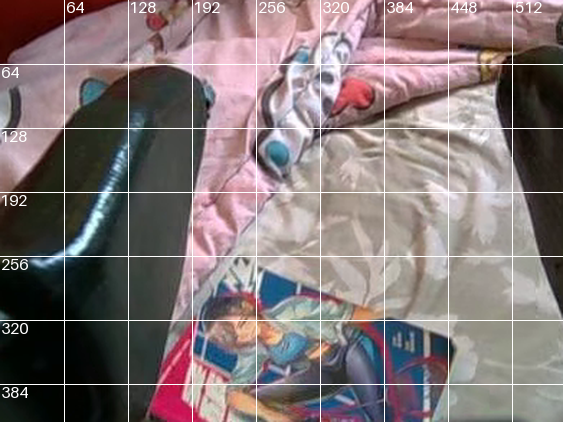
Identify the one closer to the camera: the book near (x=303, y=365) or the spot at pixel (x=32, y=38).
the book near (x=303, y=365)

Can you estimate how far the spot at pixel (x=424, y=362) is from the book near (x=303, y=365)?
0.099 m

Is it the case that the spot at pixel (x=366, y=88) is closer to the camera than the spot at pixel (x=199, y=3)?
yes

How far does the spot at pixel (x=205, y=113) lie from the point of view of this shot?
0.099 m

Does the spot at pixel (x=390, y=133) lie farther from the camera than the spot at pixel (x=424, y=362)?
yes

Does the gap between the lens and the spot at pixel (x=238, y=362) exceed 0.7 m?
no

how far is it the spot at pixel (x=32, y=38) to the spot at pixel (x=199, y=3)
0.237 m

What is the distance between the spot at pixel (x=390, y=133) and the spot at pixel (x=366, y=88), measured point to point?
0.066 m

